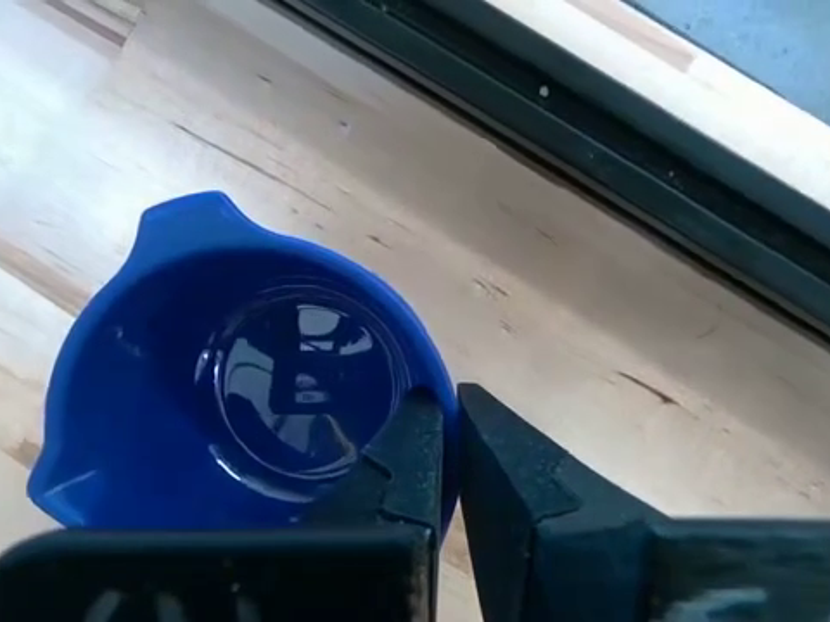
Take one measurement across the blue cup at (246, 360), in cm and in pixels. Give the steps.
Physical size ≈ 7.3 cm
Edge pixels: (57, 360), (441, 360)
Apparent size = 441 - 57 = 384 px
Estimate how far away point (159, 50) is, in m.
0.145
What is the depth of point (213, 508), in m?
0.129
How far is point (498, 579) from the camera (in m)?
0.073
